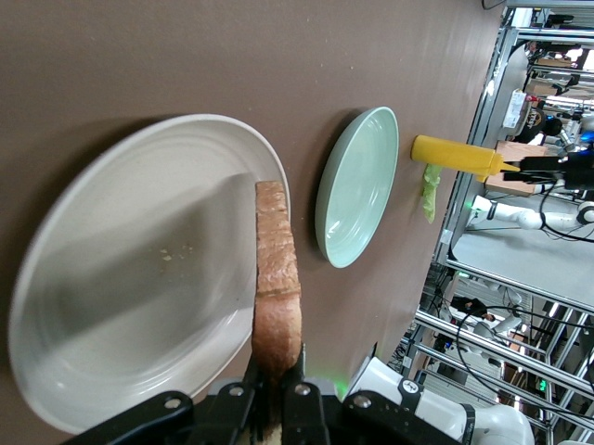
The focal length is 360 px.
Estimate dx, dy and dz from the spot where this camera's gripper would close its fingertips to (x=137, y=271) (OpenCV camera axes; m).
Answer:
(-0.084, -0.036, 0.044)

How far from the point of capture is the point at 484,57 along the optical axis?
1036 mm

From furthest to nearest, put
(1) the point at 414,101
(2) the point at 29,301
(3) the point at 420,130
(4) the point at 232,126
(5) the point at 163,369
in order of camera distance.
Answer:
(3) the point at 420,130
(1) the point at 414,101
(5) the point at 163,369
(4) the point at 232,126
(2) the point at 29,301

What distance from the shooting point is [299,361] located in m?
0.143

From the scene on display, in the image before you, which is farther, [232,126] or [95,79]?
[232,126]

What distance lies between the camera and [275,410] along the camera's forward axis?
0.134 metres

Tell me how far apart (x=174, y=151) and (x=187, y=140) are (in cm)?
1.0

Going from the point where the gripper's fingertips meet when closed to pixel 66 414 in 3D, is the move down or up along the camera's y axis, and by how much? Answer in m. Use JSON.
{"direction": "down", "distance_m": 0.035}

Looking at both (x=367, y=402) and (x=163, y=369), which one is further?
(x=163, y=369)

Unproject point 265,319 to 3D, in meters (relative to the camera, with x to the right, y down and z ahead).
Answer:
(-0.013, 0.035, 0.137)

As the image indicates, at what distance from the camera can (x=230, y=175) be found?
0.250 metres

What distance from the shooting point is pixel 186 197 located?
8.81 inches

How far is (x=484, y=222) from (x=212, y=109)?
8.683ft

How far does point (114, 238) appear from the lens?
0.188 meters

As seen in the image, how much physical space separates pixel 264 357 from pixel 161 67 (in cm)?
15.6

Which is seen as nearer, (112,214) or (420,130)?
(112,214)

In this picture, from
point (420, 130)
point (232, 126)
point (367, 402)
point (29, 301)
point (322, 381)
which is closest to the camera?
point (367, 402)

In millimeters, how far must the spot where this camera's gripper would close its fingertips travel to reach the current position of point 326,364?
498

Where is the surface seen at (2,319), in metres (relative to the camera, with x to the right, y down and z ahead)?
(-0.134, 0.042, 0.160)

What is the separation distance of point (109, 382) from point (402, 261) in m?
0.808

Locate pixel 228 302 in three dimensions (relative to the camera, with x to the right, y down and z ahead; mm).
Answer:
(-58, 62, 294)

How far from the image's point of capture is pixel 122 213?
0.617 ft

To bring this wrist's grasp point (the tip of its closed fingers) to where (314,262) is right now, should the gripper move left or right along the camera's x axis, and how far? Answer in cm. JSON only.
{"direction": "right", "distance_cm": 2.7}

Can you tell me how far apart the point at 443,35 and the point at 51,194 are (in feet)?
2.135

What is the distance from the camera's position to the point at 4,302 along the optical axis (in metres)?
0.159

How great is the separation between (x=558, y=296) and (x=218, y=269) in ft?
7.350

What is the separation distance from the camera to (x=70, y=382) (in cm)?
18.5
